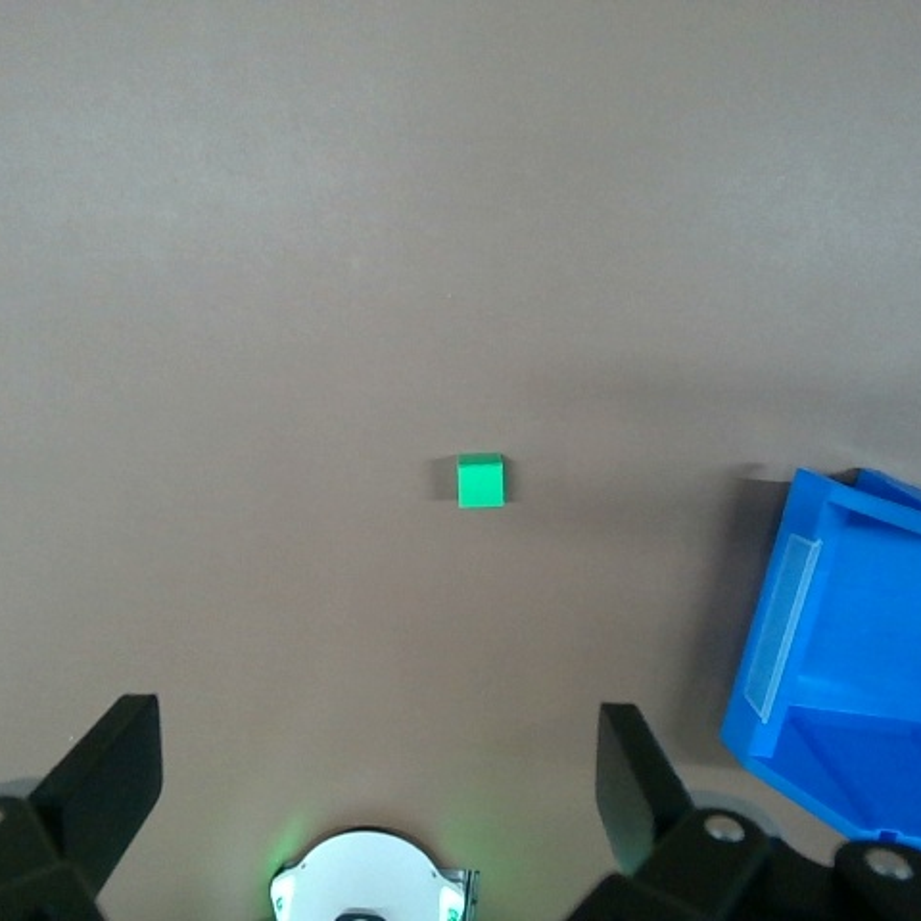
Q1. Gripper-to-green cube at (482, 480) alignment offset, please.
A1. right by 0.053 m; up by 0.016 m

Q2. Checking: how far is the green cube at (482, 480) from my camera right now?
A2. approx. 0.579 m

